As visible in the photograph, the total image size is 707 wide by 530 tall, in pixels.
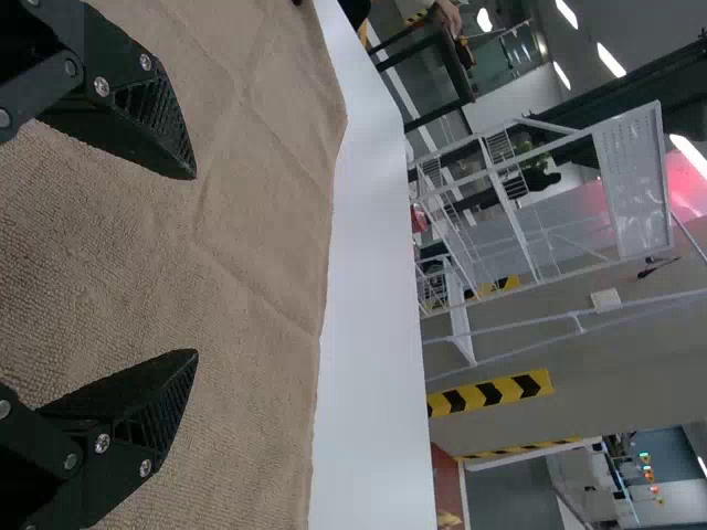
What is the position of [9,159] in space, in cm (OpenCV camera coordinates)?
(-16.9, -5.0, 20.9)

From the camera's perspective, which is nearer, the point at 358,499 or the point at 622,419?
the point at 358,499

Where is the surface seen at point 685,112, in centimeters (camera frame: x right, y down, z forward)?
(144.6, -66.8, 190.7)

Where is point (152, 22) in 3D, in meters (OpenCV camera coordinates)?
(-0.162, -0.189, 0.339)

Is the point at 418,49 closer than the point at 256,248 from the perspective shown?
No

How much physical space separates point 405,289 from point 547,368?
177.5 centimetres

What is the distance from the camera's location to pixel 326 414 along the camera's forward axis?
0.373 meters

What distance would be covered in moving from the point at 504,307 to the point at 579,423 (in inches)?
29.80

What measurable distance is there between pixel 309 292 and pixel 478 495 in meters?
3.226

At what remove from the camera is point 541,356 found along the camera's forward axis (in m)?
2.186

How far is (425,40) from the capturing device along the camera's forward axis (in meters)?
1.711

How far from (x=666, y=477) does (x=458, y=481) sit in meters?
8.949

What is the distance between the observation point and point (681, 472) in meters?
8.877

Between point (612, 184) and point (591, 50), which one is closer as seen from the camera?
point (612, 184)

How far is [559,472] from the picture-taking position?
599.1 centimetres

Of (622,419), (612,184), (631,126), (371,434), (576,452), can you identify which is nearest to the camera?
(371,434)

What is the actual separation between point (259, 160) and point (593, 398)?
230.7 cm

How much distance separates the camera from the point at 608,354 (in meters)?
2.013

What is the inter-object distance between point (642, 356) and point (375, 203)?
1836 mm

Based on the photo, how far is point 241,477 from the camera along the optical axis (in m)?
0.265

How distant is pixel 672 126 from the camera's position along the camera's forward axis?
197.7cm

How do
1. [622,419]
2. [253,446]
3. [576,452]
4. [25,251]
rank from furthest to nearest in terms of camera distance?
[576,452], [622,419], [253,446], [25,251]

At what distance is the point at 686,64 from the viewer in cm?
186.3
